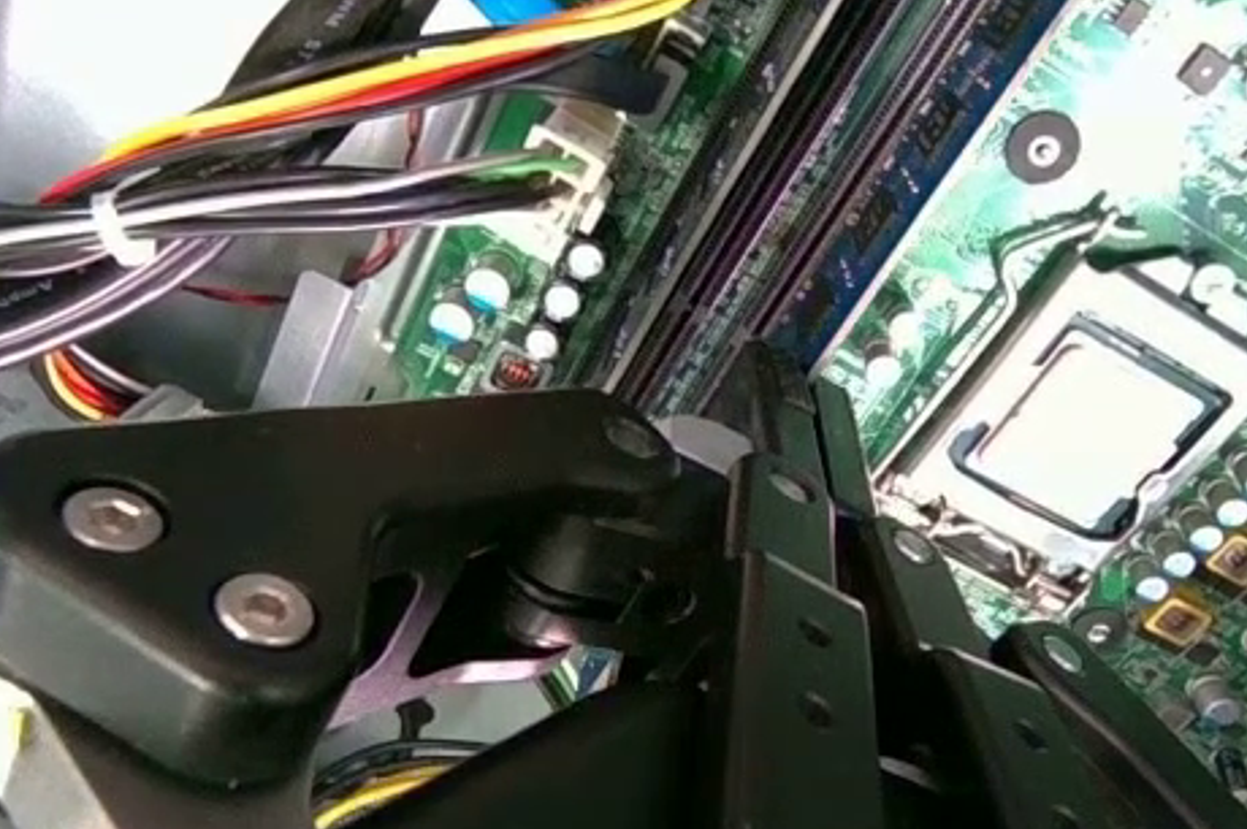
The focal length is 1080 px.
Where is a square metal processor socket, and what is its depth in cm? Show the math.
Location: (1091, 407)
Edges: (989, 533), (1182, 299)
Size in the image = sqrt((1182 - 989)^2 + (533 - 299)^2) = 303 px
Actual size ≈ 5.6 cm
Depth = focal length * actual size / size in the image = 1080 * 5.6 / 303 = 20.0 cm
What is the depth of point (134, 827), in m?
0.069
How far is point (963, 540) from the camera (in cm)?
21.6
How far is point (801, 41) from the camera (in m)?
0.157
